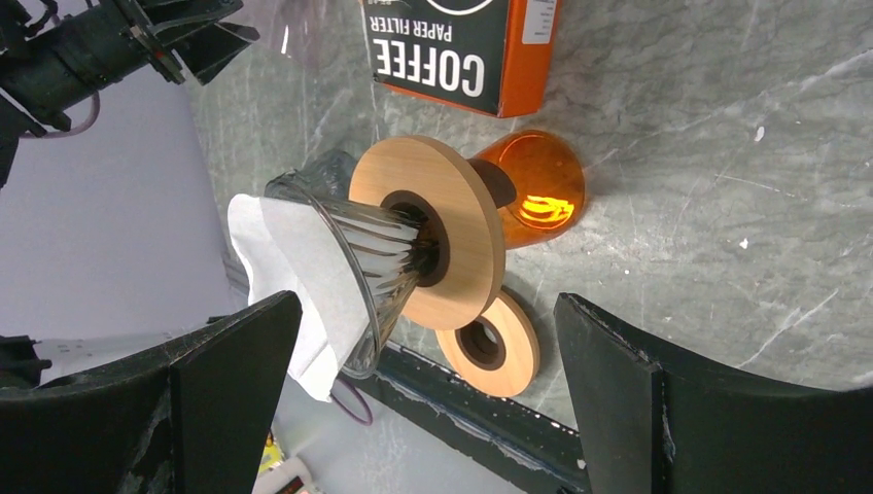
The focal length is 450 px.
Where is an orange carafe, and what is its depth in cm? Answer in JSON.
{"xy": [531, 153], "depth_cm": 30.8}
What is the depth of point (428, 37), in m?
0.320
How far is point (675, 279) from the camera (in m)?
0.312
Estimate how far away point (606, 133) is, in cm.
31.2
